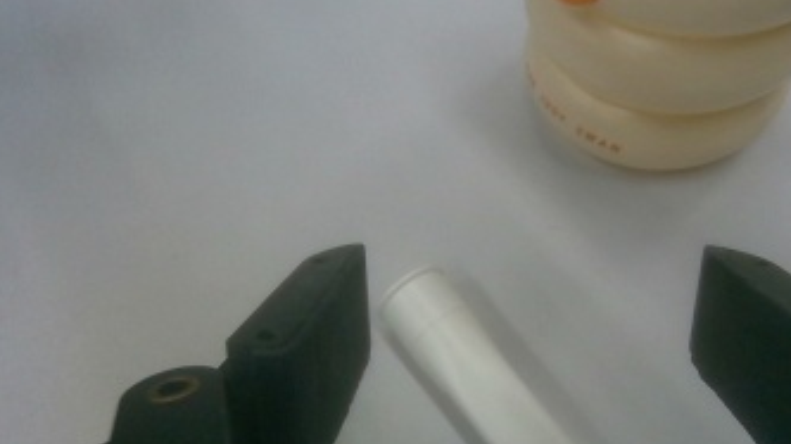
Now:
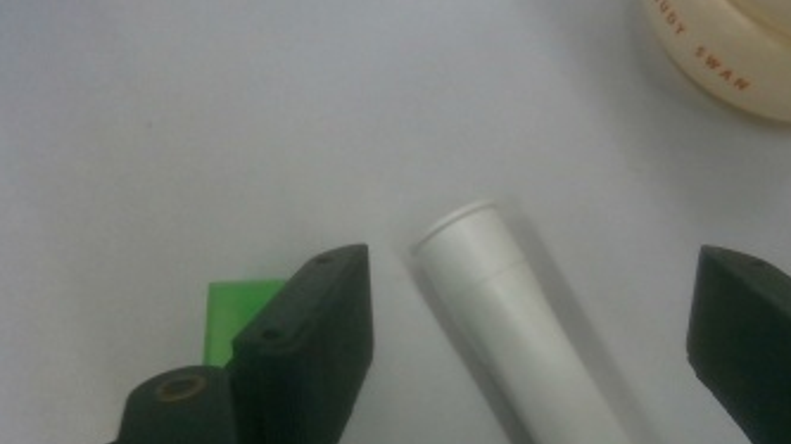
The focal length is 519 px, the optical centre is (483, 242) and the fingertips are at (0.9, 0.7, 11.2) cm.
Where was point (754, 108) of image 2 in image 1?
[633, 164]
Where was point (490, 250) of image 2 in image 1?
[435, 300]
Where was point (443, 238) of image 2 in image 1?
[399, 297]
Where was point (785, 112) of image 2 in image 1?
[657, 163]
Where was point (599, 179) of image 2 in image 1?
[525, 239]
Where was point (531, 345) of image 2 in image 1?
[475, 367]
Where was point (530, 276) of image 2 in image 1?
[472, 318]
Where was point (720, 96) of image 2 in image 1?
[607, 160]
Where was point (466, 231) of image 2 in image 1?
[415, 288]
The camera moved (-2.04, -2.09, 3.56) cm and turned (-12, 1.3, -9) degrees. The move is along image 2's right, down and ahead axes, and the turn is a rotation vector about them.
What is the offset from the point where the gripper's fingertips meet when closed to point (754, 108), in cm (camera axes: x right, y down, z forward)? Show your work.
Same point in image 1: (633, 164)
Lens distortion: small
Corrected for the turn = (633, 164) rotated by (12, -1.3, 9) degrees = (647, 74)
Parallax in x = 647 - 754 = -107 px
Pixels from centre = 647 - 483 = 164 px
Depth = (focal length * move right - pixels from centre * move ahead) / parallax = (519 * (-2.04) - 164 * 3.56) / (-107) = (-1058.76 - 583.84) / (-107) = -1642.6 / (-107) = 15.4 cm
Right of the camera = (x - centre x) * depth / focal length = (754 - 483) * 15.4 / 519 = 8.0 cm
Down from the camera = (y - centre y) * depth / focal length = (108 - 242) * 15.4 / 519 = -4.0 cm
Offset = (right, down, depth) - fingertips = (8.0, -4.0, 15.4) - (0.9, 0.7, 11.2) = (7.1, -4.7, 4.2) cm
Would closing now pinch that exact spot? no
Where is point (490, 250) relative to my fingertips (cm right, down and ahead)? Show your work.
Same point in image 1: (435, 300)
Lens distortion: small
Corrected for the turn = (435, 300) rotated by (12, -1.3, 9) degrees = (423, 182)
Parallax in y = 182 - 250 = -68 px
Pixels from centre = 182 - 242 = -60 px
Depth = (focal length * move down - pixels from centre * move ahead) / parallax = (519 * (-2.09) - (-60) * 3.56) / (-68) = (-1084.71 - (-213.6)) / (-68) = -871.11 / (-68) = 12.8 cm
Right of the camera = (x - centre x) * depth / focal length = (490 - 483) * 12.8 / 519 = 0.2 cm
Down from the camera = (y - centre y) * depth / focal length = (250 - 242) * 12.8 / 519 = 0.2 cm
Offset = (right, down, depth) - fingertips = (0.2, 0.2, 12.8) - (0.9, 0.7, 11.2) = (-0.7, -0.5, 1.6) cm
Would closing now pinch that exact spot? no
